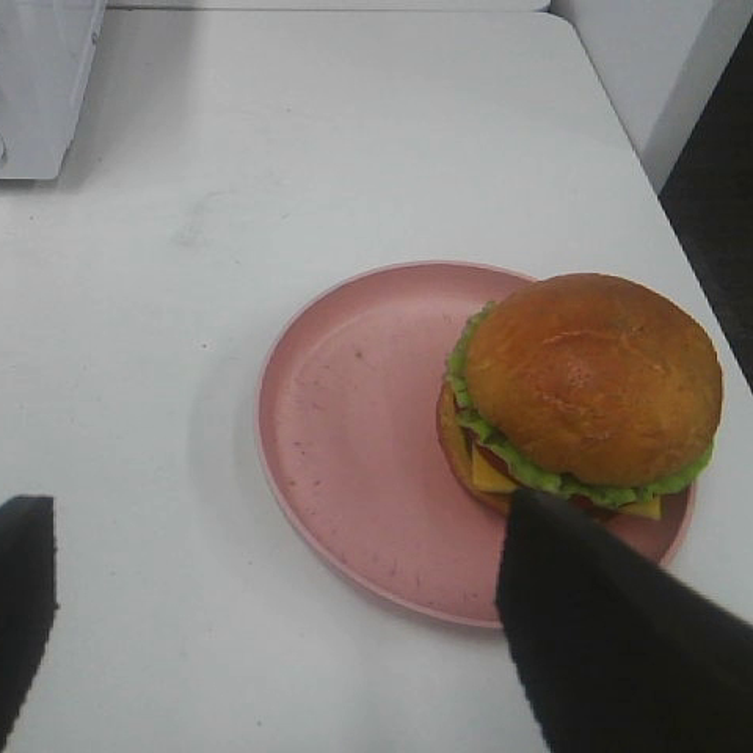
How far off is the pink plate near (358, 441) from the hand's fingertips?
[A] 60.2cm [B] 28.3cm
-> [B]
